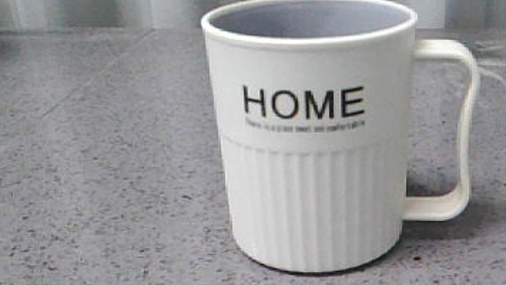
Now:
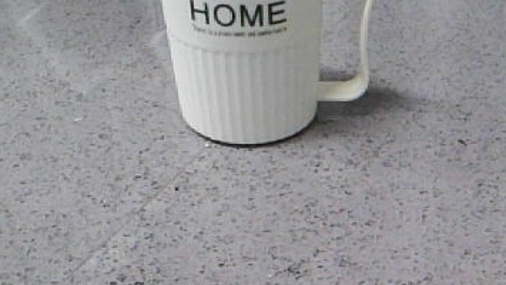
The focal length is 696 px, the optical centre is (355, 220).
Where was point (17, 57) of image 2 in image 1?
out of view
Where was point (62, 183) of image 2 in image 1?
out of view
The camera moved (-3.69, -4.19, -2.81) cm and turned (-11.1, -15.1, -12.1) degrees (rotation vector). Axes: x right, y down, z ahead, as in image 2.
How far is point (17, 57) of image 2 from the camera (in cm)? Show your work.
In image 1: out of view, so can't triangulate
Depth by eye ≈ 44.3 cm
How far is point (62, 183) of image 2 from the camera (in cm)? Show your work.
In image 1: out of view, so can't triangulate
Depth by eye ≈ 33.5 cm
